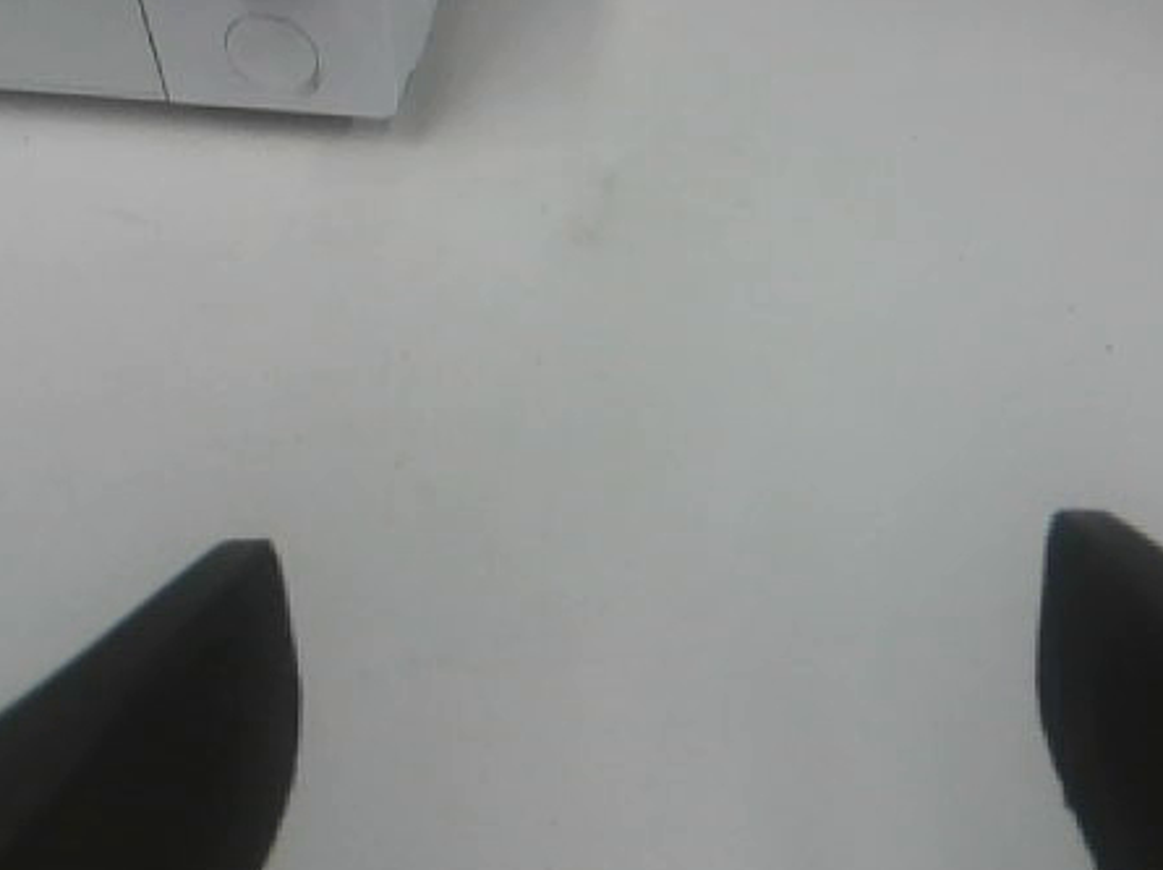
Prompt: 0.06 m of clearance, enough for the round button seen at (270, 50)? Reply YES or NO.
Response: YES

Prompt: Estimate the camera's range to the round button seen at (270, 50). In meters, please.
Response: Maybe 0.50 m.

